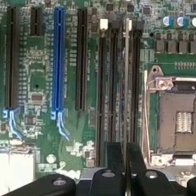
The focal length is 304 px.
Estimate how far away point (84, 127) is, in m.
0.28
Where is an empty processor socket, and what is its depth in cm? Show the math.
Location: (183, 120)
Edge pixels: (183, 152), (185, 93)
Size in pixels = √((185 - 183)² + (152 - 93)²) = 59 px
True size ≈ 5.5 cm
Depth = focal length × true size / size in pixels = 304 × 5.5 / 59 = 28.3 cm
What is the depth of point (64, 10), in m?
0.26
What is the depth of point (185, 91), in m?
0.28
